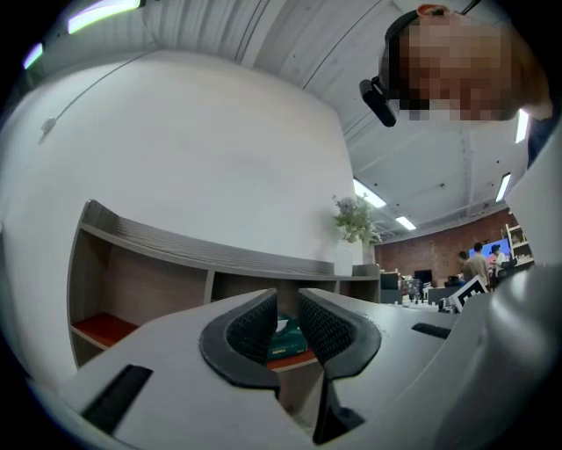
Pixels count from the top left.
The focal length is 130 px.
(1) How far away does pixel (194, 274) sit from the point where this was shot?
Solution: ~11.1 inches
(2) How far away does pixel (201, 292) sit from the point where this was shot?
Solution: ~10.9 inches
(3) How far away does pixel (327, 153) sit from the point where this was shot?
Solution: ~28.8 inches
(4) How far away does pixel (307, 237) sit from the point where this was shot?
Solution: ~19.0 inches
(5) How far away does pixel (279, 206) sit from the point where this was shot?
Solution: ~18.2 inches
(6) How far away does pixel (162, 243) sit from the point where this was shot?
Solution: ~10.4 inches
